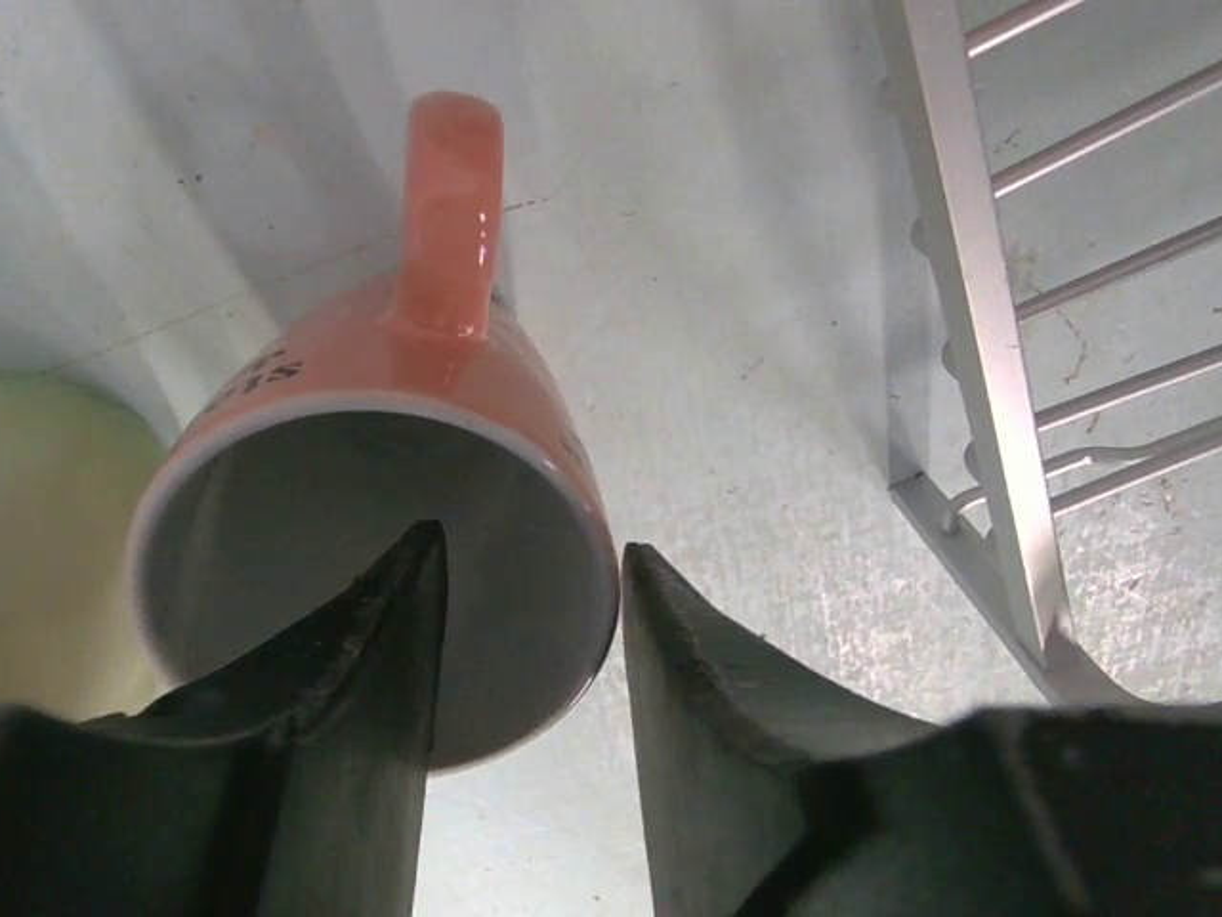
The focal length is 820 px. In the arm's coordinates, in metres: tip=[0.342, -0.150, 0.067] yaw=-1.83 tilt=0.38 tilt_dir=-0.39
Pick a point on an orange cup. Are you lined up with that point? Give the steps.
Orange cup: pixel (442, 449)
Going straight down, the gripper lands at: (529, 551)
Offset right in the image ≈ -0.018 m
Offset up in the image ≈ -0.002 m
Image right, in the arm's axes = (cos(yaw), sin(yaw)) = (cos(-1.83), sin(-1.83)) = (-0.256, -0.967)
Image up, in the arm's axes = (-sin(yaw), cos(yaw)) = (0.967, -0.256)
Move = offset right * image right + offset up * image up = -0.018 * (-0.256, -0.967) + (-0.002) * (0.967, -0.256) = (0.003, 0.018) m
New position = tip + move = (0.342, -0.150) + (0.003, 0.018) = (0.345, -0.132) m
Distance to move = sqrt(0.003^2 + 0.018^2) = 0.018 m
Lined up (within 0.02 m)? 0.018 < 0.02, so yes
